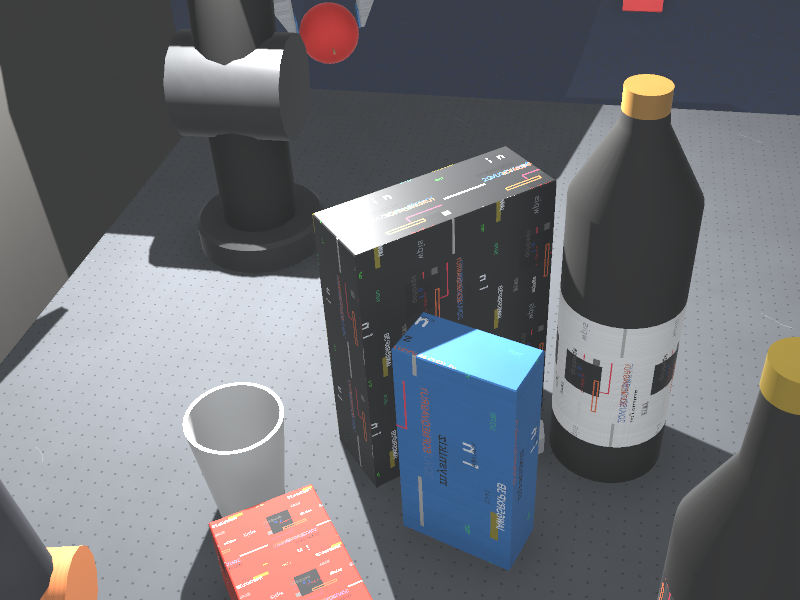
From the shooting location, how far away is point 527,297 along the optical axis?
28.13 inches

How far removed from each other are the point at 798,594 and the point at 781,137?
824 millimetres

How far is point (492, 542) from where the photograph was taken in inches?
26.17

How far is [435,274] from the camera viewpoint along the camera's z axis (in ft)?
2.132

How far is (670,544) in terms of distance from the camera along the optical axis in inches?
18.86

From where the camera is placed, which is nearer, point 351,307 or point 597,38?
point 351,307

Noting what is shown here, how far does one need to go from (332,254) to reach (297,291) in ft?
1.020

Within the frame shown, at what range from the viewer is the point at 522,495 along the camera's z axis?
2.121 feet

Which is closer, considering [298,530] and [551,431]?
[298,530]

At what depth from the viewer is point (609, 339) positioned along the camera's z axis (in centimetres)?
64.7

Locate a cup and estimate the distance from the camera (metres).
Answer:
(237,429), 0.722 metres

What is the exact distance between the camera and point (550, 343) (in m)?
0.864

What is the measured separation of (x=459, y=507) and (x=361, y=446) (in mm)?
107

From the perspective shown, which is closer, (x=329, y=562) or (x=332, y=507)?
(x=329, y=562)

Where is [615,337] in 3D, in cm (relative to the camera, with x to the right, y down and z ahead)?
(14.6, 2.5, 64.4)

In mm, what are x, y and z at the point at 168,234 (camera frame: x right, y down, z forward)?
(-252, -71, 1034)

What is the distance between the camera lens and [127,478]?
2.493 feet

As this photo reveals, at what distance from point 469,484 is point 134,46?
0.807 meters
